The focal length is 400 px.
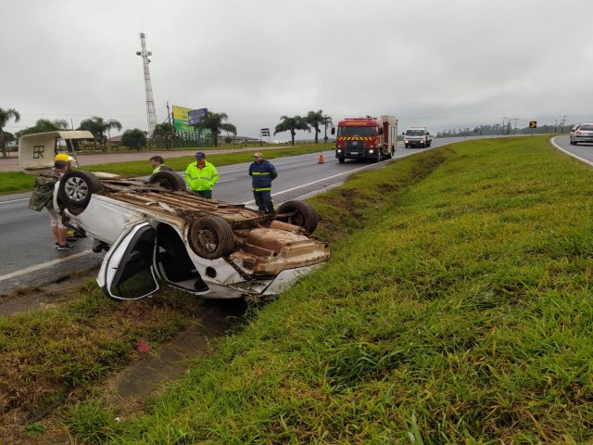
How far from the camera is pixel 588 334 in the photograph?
209 cm

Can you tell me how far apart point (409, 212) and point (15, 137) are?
7040 cm

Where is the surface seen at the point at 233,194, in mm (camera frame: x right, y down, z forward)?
(-1886, -852, 11945)

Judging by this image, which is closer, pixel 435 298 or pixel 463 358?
pixel 463 358

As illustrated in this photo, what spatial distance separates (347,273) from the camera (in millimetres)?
3846

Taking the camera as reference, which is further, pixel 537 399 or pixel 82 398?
pixel 82 398

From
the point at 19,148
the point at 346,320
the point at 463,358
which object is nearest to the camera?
the point at 463,358

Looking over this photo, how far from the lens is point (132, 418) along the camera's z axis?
272 centimetres

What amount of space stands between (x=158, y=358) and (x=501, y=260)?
3094 millimetres

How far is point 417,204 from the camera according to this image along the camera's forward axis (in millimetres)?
8211

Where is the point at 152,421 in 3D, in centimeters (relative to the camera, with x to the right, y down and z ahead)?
(-92, 127, 253)

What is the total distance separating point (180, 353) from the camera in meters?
3.68

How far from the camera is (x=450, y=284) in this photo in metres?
3.21

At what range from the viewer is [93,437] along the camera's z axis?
8.44 feet

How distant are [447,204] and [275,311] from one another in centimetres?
483

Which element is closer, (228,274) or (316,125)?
(228,274)

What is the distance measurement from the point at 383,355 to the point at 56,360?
2.58 meters

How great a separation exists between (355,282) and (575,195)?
4.21 m

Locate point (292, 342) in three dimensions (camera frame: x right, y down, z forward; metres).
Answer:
(-0.03, 0.86, 2.83)

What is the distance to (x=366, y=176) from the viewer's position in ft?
48.0

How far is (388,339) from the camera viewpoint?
8.42ft

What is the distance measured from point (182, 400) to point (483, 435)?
1887mm

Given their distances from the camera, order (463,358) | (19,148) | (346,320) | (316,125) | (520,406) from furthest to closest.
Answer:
1. (316,125)
2. (19,148)
3. (346,320)
4. (463,358)
5. (520,406)
